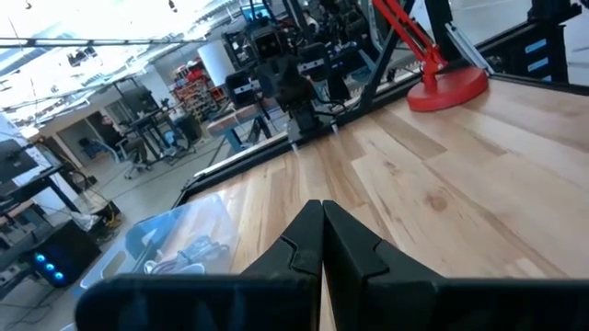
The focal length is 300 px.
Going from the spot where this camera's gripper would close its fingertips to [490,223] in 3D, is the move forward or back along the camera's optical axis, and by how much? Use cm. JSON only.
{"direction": "forward", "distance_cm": 18.4}

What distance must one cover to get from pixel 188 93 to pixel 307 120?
16.202ft

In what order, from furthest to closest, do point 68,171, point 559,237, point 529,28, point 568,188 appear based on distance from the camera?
point 68,171 → point 529,28 → point 568,188 → point 559,237

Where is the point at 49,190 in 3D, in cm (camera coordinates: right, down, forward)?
(-297.1, 26.6, 353.8)

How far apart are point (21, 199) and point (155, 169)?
2132mm

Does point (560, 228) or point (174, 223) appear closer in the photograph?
point (560, 228)

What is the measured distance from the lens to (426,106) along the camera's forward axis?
583 mm

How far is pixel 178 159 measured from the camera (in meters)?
5.245

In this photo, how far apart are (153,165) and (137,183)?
538mm

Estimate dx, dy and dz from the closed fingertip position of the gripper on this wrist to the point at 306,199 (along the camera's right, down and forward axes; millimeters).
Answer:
(6, 34, 394)

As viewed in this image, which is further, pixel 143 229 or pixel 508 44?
pixel 508 44

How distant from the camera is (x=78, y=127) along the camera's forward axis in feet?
15.550

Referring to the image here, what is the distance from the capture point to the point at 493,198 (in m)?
0.320

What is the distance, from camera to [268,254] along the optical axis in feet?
0.219

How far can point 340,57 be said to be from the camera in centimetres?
177.6

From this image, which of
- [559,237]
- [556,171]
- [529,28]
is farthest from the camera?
[529,28]

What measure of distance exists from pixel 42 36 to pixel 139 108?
59.60 inches

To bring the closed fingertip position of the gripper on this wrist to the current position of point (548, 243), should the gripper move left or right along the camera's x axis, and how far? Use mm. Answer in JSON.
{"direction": "right", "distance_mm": 204}

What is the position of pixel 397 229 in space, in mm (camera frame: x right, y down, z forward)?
(117, 71, 347)

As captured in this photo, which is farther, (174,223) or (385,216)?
(174,223)

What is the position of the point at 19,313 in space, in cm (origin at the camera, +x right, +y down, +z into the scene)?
(-268.5, 140.2, 287.0)

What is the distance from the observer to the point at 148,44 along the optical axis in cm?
474.6

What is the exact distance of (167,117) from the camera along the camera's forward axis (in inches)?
201.40

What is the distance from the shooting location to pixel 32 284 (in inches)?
129.62

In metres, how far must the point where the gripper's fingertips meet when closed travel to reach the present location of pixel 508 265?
0.229

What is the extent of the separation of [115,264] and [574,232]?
0.580m

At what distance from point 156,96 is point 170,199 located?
7.369 ft
